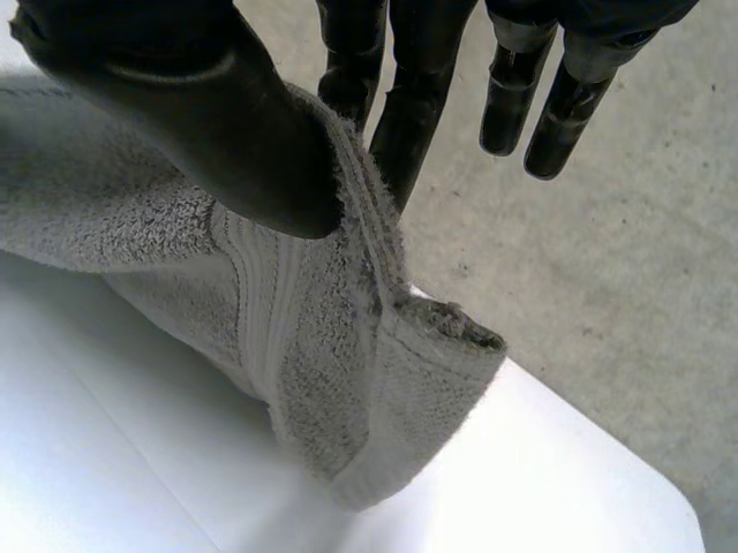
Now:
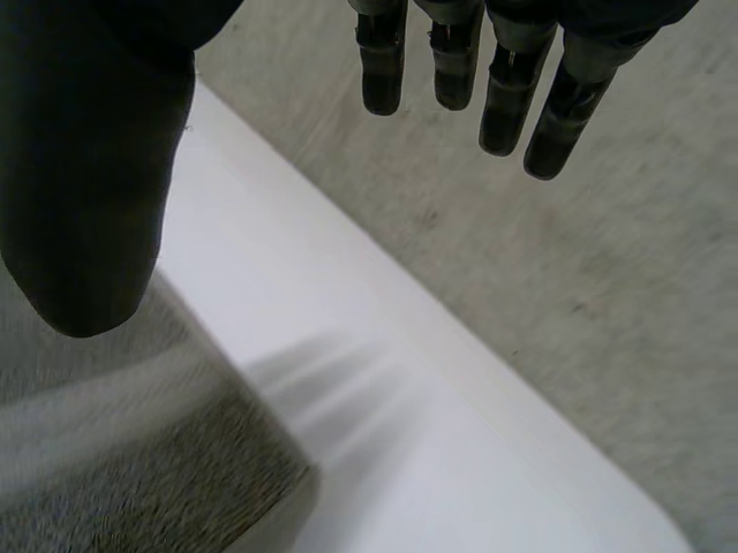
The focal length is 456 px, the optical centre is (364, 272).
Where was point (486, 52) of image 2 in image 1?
hidden
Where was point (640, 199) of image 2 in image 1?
[624, 246]
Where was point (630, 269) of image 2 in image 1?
[623, 299]
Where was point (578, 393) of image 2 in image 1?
[595, 397]
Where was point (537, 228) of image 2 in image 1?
[548, 272]
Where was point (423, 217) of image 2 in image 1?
[457, 269]
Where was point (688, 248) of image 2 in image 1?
[666, 280]
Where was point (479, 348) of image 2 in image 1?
[513, 369]
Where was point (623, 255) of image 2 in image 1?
[616, 288]
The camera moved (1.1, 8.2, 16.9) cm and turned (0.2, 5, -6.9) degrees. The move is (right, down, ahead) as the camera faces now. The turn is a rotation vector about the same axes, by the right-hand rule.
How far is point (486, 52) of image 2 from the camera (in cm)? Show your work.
Same point in image 1: hidden, so can't triangulate
Depth ≈ 53.0 cm
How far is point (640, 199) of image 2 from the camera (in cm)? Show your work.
Same point in image 1: (624, 246)
Lens distortion: small
With the camera's turn undone = (624, 246) rotated by (-0.2, -5, 6.9) degrees = (575, 276)
Disparity in y = 276 - 199 = 77 px
Pixels from centre = 276 - 272 = 4 px
Depth = (focal length · move down - pixels from centre · move ahead) / disparity = (456 · 8.2 - 4 · 16.9) / 77 = (3739.2 - 67.6) / 77 = 3671.6 / 77 = 47.7 cm
